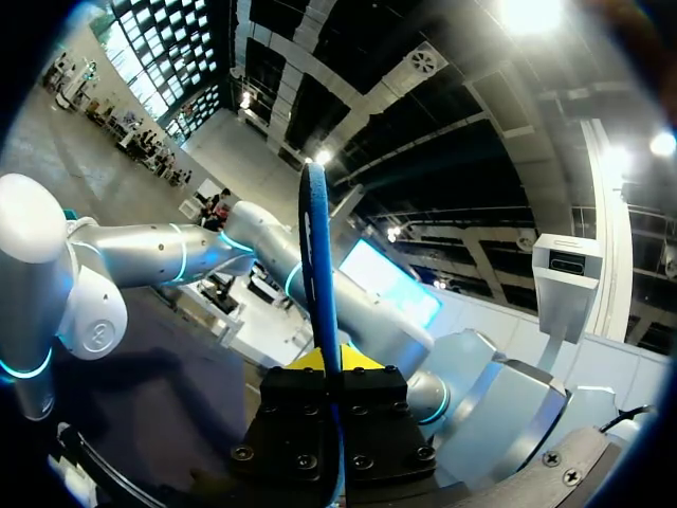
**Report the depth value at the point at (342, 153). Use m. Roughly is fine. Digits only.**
6.6

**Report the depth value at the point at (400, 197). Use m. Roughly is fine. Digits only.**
6.6

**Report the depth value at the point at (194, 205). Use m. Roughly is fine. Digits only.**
5.8

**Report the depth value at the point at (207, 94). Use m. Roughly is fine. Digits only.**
5.7

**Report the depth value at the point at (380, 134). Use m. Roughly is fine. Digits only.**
5.1

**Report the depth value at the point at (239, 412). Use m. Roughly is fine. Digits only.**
0.6

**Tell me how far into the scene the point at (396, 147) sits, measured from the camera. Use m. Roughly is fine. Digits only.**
5.2

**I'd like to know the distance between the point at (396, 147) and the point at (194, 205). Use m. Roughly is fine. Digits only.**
6.1

